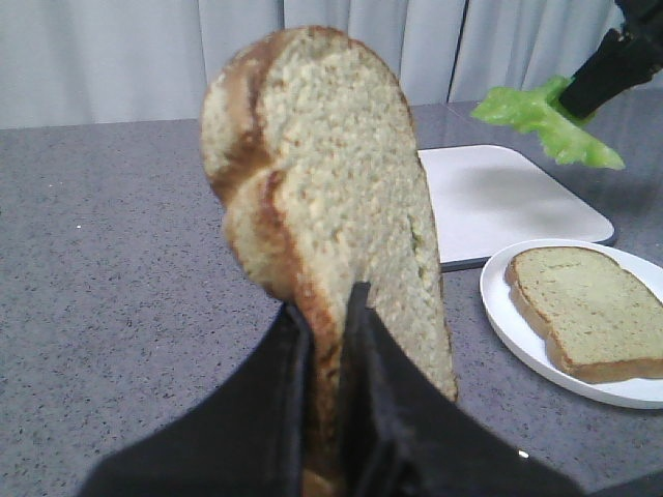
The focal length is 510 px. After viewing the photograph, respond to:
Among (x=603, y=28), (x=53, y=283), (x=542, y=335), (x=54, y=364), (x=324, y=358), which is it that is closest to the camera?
(x=324, y=358)

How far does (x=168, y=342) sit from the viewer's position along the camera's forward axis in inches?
14.95

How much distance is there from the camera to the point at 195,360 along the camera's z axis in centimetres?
36.5

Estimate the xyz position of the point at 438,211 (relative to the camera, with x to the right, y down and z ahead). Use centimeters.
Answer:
(11.3, -1.5, 54.1)

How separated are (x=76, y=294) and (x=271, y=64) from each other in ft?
1.226

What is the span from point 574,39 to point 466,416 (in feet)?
3.101

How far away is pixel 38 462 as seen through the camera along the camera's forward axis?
29.7 centimetres

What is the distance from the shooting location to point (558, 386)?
1.173 feet

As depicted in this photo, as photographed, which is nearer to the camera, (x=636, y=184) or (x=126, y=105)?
(x=636, y=184)

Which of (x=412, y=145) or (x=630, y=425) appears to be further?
(x=630, y=425)

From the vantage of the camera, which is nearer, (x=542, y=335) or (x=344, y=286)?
(x=344, y=286)

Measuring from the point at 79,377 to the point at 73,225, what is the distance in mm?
205

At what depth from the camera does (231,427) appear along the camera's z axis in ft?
0.221

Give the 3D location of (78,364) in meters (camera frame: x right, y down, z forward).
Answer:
(-0.178, 0.098, 0.358)

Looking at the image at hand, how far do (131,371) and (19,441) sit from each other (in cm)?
7.4

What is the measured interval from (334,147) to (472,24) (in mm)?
765

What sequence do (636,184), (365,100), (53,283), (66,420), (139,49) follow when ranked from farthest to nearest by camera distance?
1. (139,49)
2. (636,184)
3. (53,283)
4. (66,420)
5. (365,100)

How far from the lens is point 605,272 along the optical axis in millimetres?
437

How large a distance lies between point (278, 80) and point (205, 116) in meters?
0.018

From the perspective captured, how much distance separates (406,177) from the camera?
0.152 meters

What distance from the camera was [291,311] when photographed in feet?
0.366

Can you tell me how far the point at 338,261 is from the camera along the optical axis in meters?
0.117

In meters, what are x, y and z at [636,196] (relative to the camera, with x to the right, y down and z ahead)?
(0.356, -0.034, 0.600)
